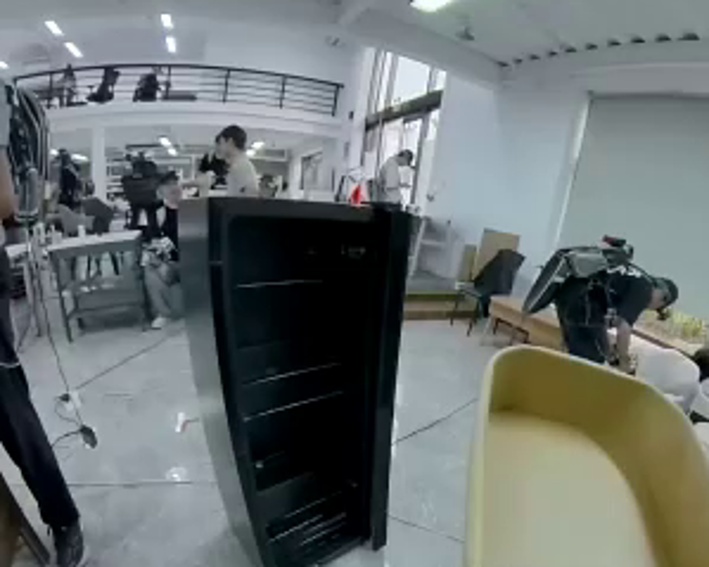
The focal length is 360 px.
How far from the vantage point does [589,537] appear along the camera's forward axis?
10.4 cm

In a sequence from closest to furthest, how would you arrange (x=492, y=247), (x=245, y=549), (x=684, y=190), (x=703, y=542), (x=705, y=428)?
(x=703, y=542) → (x=245, y=549) → (x=705, y=428) → (x=684, y=190) → (x=492, y=247)

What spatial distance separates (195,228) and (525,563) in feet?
2.473

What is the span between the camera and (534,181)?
11.801 ft

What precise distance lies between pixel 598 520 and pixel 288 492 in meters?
1.108

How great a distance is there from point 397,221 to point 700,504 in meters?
0.748

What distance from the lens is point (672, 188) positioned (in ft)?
7.746

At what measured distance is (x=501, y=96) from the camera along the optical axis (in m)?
4.049

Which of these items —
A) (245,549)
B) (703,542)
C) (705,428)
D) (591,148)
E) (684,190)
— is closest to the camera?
(703,542)

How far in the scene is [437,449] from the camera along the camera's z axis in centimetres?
158.3

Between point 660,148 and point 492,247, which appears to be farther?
point 492,247

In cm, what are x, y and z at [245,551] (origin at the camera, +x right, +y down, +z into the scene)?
(-41.9, 83.9, 98.9)

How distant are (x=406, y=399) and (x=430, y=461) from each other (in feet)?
1.969

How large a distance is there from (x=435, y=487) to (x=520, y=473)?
143.0 cm

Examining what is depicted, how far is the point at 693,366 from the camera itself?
5.678ft

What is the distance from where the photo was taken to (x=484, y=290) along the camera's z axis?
10.685ft

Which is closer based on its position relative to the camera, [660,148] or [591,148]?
[660,148]

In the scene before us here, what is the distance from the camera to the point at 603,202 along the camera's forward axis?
2937mm

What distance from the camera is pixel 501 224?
3.909 m

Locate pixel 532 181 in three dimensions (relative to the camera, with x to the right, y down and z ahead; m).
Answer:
(1.797, -1.179, 3.614)

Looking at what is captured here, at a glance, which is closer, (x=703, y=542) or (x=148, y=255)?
(x=703, y=542)

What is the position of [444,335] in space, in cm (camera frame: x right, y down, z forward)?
(82.9, 46.8, 328.3)

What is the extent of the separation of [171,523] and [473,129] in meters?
4.747
